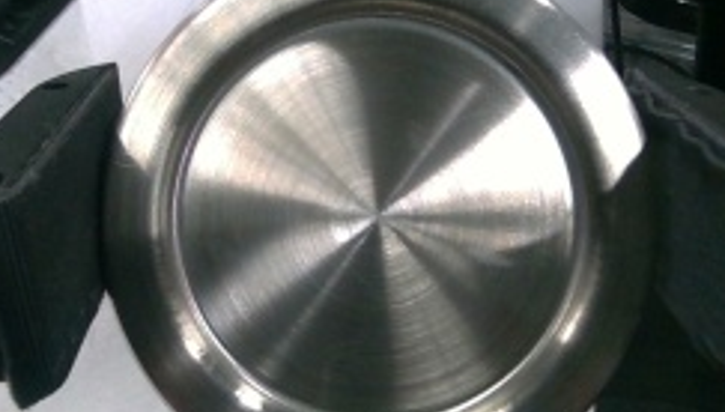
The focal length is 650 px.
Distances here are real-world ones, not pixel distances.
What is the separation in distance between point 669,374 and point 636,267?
0.518 ft

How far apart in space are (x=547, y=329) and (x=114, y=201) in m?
0.063

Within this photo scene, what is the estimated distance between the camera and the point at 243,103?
9.1 cm

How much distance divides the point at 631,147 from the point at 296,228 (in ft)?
0.156

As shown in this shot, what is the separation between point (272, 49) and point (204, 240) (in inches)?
1.13

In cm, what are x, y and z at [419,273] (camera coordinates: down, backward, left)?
(0.9, -9.0, -0.8)

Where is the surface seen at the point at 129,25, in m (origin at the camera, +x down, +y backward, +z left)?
(-0.086, -0.300, 0.112)

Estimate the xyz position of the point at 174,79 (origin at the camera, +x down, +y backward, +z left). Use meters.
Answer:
(-0.018, -0.089, 0.026)

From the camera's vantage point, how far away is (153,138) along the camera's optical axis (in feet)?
0.293

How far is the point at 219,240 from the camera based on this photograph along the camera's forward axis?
0.091 metres

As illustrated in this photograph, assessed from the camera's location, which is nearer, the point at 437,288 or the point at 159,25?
the point at 437,288

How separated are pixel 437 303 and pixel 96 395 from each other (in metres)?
0.155

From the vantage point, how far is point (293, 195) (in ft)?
0.297

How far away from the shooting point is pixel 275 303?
90 millimetres

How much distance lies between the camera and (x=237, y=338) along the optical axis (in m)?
0.090

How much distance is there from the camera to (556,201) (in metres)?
0.091

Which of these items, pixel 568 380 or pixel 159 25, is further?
pixel 159 25

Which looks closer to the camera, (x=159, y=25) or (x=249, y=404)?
(x=249, y=404)

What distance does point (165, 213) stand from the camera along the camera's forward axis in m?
0.090

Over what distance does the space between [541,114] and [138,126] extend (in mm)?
56

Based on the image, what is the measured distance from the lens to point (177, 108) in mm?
89
